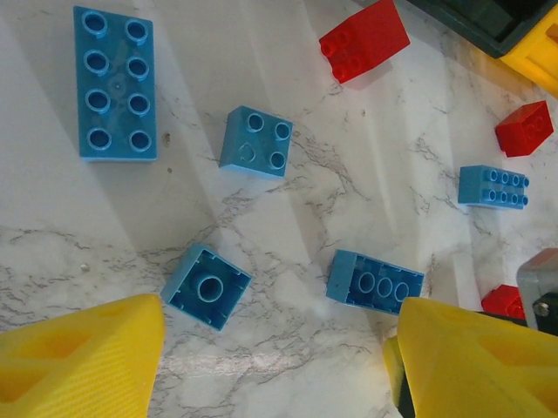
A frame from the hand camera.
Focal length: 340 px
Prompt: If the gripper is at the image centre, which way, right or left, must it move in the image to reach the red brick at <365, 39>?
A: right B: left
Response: A

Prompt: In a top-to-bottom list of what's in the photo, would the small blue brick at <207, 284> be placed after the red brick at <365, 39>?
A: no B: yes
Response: B

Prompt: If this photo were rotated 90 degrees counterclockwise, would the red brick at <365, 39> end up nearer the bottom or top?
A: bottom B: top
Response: B

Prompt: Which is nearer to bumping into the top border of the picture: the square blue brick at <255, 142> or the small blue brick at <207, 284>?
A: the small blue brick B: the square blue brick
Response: B

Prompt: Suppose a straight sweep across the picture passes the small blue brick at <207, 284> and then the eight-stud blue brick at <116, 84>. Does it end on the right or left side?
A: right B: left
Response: B

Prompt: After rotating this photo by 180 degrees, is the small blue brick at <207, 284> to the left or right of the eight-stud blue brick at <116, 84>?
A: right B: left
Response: B

